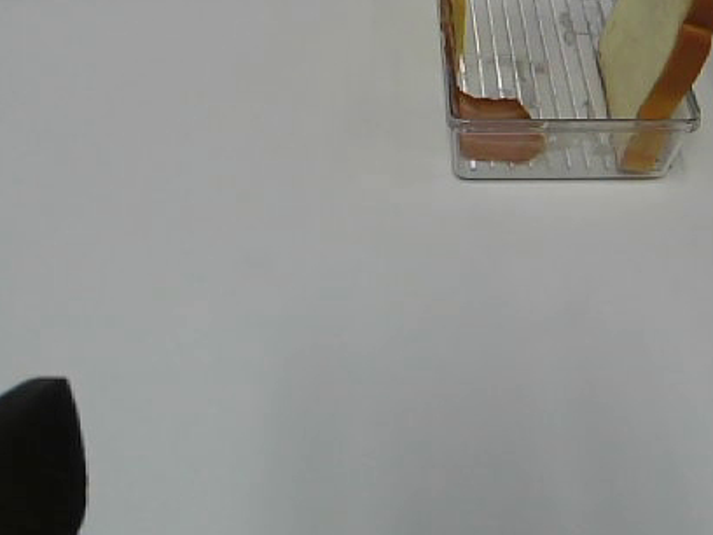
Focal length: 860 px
Taking depth into account, point column 282, row 235 and point column 481, row 278 are 10.5 centimetres apart.
Judging by eye, point column 161, row 514 is 36.3 centimetres from the camera.
The estimated distance from point column 175, row 207 to point column 110, row 509 is 16.0 centimetres.
Point column 692, row 187 and point column 161, row 514 sit about 31.8 centimetres from each other.
Point column 175, row 207 appears at a camera distance of 46.1 centimetres.
The depth of point column 70, row 368 is 40.5 centimetres.
